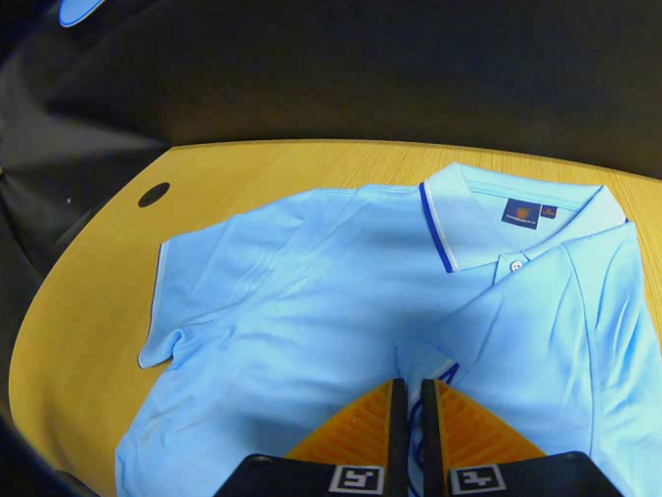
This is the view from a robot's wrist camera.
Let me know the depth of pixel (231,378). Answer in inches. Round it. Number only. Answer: 7
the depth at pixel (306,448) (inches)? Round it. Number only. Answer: 3
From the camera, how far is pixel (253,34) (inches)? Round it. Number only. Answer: 8
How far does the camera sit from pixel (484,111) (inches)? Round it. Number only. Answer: 8
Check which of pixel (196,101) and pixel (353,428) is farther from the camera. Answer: pixel (196,101)
